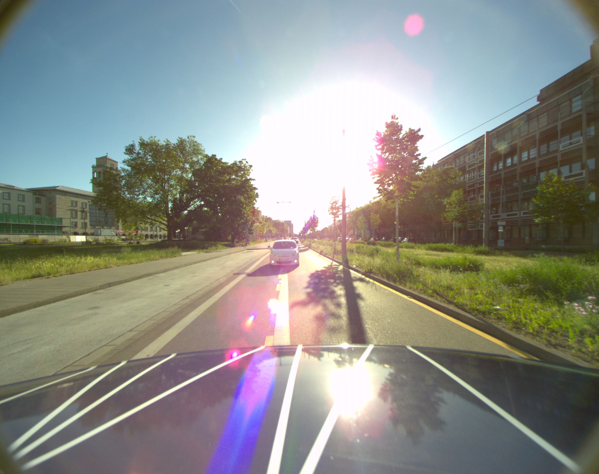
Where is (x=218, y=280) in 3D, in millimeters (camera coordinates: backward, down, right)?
(-8834, 1726, -3470)

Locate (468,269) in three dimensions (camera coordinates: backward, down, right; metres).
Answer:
(-7.88, 1.12, 6.30)

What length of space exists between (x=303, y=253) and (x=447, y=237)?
4544cm

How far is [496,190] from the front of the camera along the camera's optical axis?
125 feet

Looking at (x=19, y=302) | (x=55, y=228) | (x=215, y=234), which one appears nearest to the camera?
(x=19, y=302)

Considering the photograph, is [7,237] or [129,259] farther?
[7,237]

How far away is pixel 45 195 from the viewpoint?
77855 mm

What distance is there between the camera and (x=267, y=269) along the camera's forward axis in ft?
37.7

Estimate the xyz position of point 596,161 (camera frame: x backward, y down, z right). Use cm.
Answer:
(-2488, -915, 3504)

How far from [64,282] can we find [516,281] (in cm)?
1345

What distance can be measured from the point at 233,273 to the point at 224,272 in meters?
0.71

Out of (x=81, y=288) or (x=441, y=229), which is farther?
(x=441, y=229)

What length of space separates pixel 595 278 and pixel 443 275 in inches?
129

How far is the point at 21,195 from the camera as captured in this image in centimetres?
7107

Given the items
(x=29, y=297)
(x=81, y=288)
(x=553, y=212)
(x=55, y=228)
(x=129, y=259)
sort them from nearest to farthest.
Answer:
1. (x=29, y=297)
2. (x=81, y=288)
3. (x=129, y=259)
4. (x=553, y=212)
5. (x=55, y=228)

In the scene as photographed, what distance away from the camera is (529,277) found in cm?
481

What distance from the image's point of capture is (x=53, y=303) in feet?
16.7

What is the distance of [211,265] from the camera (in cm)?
1328

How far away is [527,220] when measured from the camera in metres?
32.4

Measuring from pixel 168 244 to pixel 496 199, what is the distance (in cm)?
5181

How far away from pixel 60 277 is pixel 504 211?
5108 cm

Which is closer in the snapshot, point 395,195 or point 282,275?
point 395,195

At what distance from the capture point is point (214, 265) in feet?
43.2
